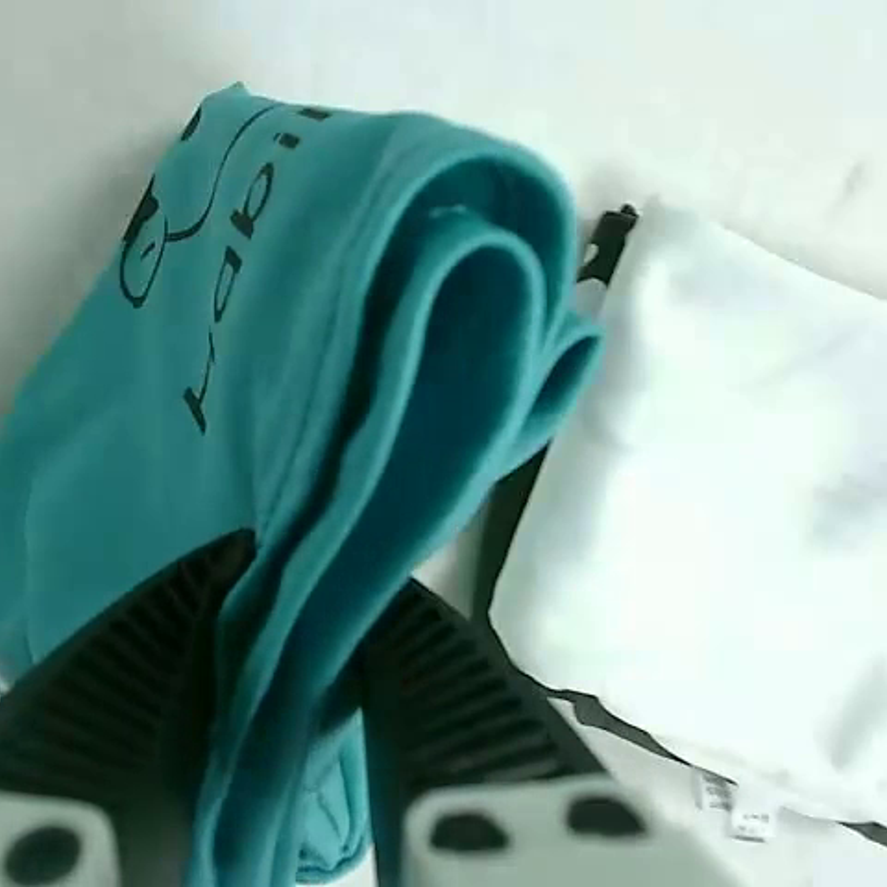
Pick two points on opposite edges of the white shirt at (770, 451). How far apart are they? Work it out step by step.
Real size ≈ 14.3 cm
Opposite edges: (685, 761), (819, 276)
Apparent size = sqrt((819 - 685)^2 + (761 - 276)^2) = 503 px
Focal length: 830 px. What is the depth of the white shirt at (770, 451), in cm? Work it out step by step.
Distance = focal length * real size / apparent size = 830 * 14.3 / 503 = 23.6 cm
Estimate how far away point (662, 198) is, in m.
0.261
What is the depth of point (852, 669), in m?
0.238
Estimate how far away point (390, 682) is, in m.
0.099
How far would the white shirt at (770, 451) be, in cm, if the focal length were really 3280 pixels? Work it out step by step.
Distance = focal length * real size / apparent size = 3280 * 14.3 / 503 = 93.2 cm
